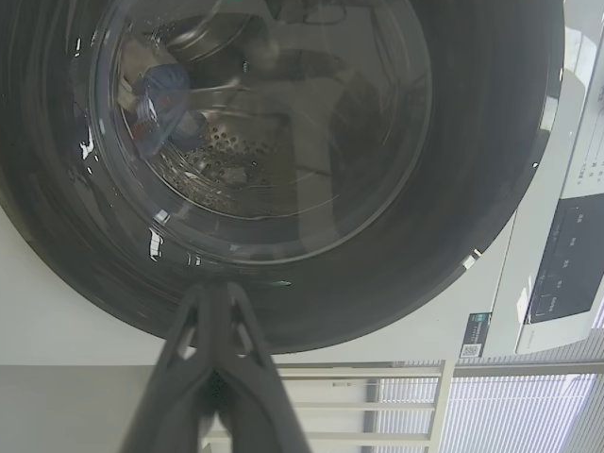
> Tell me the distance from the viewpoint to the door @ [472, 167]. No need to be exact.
16 in
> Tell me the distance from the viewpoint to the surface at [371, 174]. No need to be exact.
17 in
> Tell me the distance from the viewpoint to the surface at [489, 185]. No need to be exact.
16 in
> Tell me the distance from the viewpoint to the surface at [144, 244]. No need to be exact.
17 in
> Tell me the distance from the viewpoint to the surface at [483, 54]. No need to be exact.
14 in
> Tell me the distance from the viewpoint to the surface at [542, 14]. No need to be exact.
13 in
